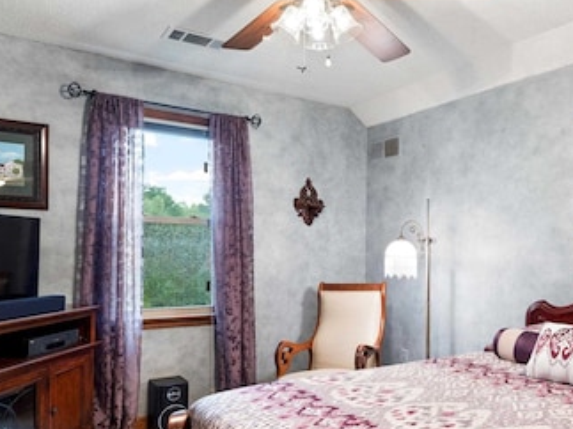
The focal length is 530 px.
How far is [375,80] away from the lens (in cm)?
426

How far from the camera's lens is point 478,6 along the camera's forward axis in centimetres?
288

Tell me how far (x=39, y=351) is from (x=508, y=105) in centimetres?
336

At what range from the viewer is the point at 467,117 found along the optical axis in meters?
3.92

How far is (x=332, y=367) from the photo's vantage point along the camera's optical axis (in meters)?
4.13

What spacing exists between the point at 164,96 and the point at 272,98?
903 millimetres

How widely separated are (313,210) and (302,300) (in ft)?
2.68

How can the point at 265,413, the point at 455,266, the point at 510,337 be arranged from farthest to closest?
the point at 455,266 > the point at 510,337 > the point at 265,413

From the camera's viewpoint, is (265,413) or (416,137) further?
(416,137)

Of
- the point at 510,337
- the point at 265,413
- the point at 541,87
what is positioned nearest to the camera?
the point at 265,413

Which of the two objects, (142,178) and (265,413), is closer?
(265,413)

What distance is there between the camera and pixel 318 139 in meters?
4.86

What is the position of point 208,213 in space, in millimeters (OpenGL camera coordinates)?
(-608, -7, -4487)

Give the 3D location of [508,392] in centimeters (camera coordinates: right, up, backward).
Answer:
(97, -78, -213)

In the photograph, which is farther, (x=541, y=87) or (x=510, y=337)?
(x=541, y=87)

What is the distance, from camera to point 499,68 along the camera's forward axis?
3.55 metres

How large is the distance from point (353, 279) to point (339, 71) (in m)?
1.93

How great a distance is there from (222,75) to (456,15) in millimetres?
1981

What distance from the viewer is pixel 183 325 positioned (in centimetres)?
425

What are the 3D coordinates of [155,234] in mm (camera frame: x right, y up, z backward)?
(-996, -176, -4352)

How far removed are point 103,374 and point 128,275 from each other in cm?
70

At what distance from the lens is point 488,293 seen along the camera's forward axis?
3622mm

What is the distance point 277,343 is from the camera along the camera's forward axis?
4.58 meters
